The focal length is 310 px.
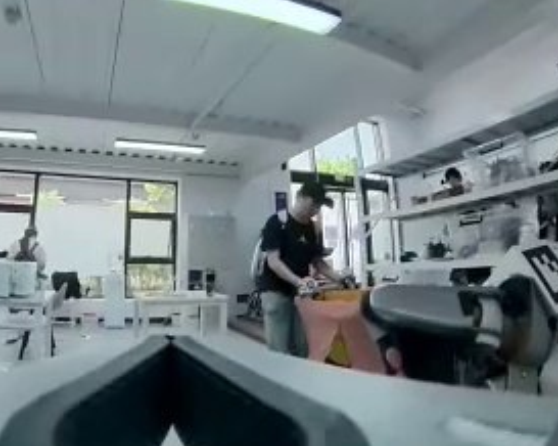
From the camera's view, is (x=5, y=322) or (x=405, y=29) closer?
(x=5, y=322)

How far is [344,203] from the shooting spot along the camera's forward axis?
6.805 m

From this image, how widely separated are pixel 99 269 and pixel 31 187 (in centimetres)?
180.4

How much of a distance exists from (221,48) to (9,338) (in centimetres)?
415.7

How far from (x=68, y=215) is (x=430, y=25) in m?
5.332

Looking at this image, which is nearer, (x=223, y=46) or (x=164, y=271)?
(x=223, y=46)

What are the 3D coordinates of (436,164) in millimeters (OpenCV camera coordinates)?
(1410, -474, 2788)

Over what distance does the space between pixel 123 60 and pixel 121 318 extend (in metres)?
3.874

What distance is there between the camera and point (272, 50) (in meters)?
2.579

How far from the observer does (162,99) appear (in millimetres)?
3139

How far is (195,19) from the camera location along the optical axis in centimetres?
198.7

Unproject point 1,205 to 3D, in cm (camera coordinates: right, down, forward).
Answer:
(-431.6, -15.4, 357.2)

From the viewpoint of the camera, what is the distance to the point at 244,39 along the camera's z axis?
234.9 cm

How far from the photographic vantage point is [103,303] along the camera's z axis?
435.0 cm

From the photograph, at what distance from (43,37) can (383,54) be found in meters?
2.939

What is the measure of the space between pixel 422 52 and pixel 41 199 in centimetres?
551.6

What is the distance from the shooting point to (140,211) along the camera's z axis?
4.875 meters

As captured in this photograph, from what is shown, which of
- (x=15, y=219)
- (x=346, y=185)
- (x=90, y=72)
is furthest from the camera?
(x=346, y=185)

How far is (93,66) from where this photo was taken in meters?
2.292

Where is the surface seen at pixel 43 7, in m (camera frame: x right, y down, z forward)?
(-1.571, -1.567, 1.435)

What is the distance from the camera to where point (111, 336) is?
3.798 metres

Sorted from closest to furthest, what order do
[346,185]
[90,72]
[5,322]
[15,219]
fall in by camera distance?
[5,322] → [90,72] → [15,219] → [346,185]

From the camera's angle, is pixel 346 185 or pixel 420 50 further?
pixel 346 185
